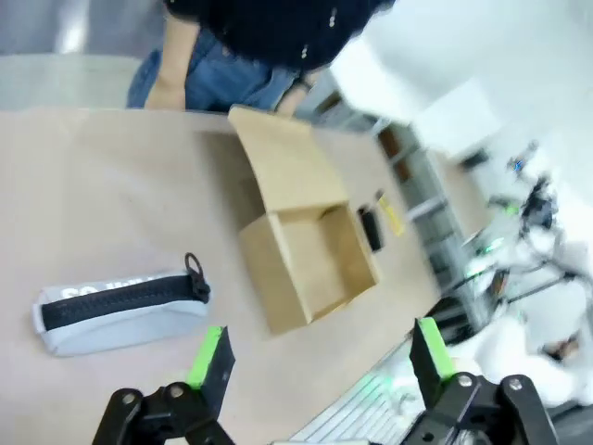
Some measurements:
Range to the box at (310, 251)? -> Approx. 67.7 cm.
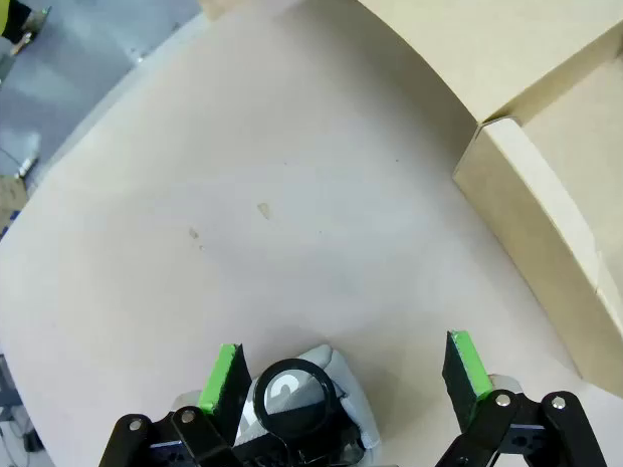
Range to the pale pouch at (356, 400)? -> Approx. 17.7 cm.
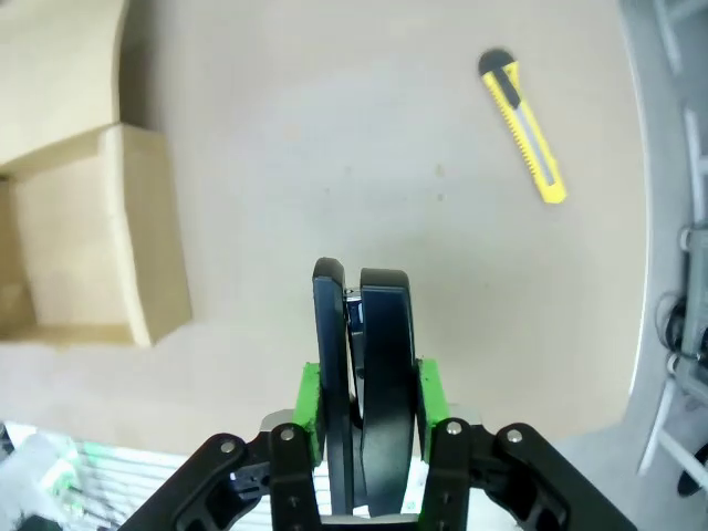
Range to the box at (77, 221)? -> Approx. 35.7 cm.
